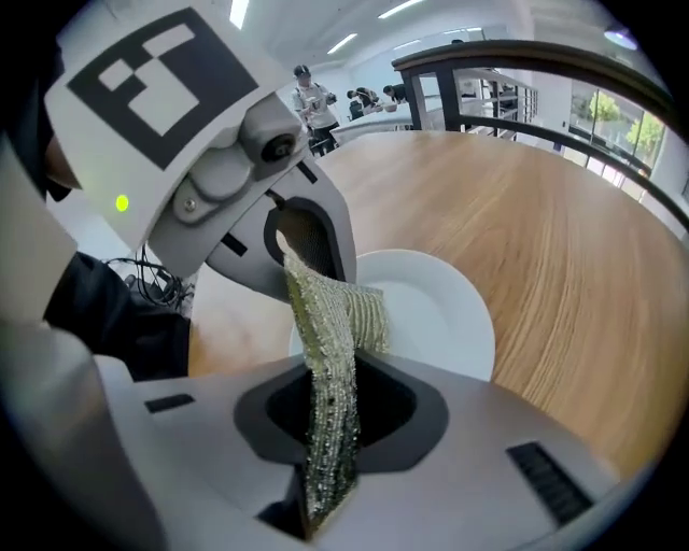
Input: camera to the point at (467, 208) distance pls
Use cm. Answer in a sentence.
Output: Looking through the camera, the point at (467, 208) is about 18.9 centimeters away.
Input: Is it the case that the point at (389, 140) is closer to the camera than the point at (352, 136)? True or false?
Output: true
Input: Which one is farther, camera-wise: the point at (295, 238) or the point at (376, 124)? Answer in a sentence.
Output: Comparing how far the point at (295, 238) and the point at (376, 124) are from the camera, the farther is the point at (376, 124).
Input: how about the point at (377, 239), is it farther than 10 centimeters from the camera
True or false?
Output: true
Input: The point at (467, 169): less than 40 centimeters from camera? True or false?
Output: true
